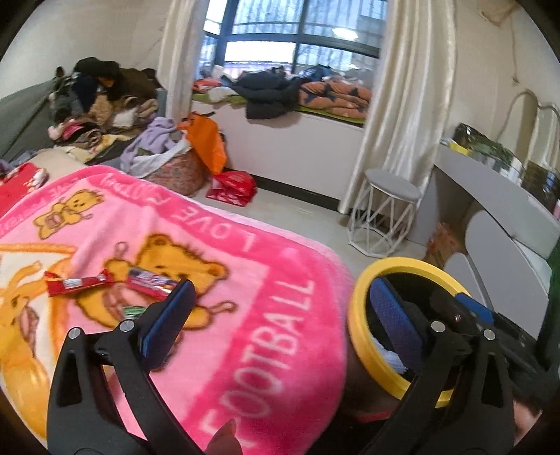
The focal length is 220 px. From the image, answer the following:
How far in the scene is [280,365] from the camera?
192mm

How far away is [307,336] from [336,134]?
52.51 inches

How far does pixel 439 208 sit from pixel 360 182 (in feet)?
2.079

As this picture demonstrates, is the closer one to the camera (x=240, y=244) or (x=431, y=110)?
(x=240, y=244)

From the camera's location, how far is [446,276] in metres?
0.309

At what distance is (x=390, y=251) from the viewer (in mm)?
1173

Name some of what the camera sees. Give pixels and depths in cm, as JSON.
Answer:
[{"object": "pink blanket", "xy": [266, 315], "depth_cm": 24.5}]

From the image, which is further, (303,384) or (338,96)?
(338,96)

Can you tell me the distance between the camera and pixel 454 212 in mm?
1139

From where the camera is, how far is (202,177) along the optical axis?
1504 millimetres

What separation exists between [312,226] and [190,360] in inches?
48.65

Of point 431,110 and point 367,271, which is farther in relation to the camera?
point 431,110

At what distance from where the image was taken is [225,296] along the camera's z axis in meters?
0.258

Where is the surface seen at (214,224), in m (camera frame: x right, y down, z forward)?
(-0.116, 0.003, 0.368)

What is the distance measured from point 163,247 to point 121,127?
147.2 cm

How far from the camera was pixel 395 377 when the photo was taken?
0.157m

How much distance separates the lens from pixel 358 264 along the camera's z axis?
111.5 centimetres

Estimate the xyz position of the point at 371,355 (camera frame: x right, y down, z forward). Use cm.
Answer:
(9.7, 14.1, 18.4)
